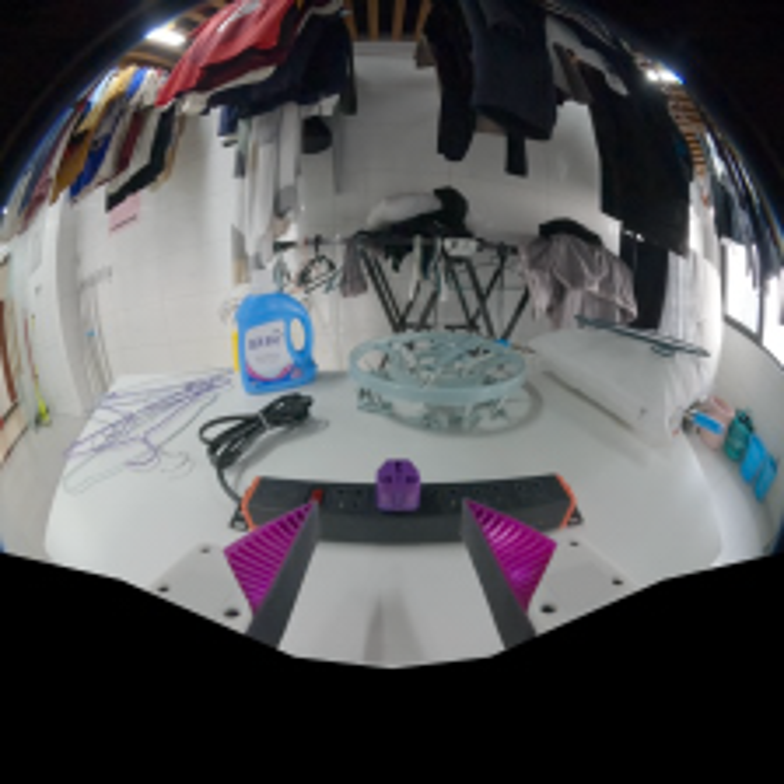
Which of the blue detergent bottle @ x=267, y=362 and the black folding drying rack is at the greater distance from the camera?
black folding drying rack
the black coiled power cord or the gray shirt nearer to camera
black coiled power cord
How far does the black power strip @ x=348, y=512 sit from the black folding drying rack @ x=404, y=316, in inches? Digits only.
55.2
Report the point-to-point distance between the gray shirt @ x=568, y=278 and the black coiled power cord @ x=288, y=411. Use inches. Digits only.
42.2
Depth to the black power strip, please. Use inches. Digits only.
10.1
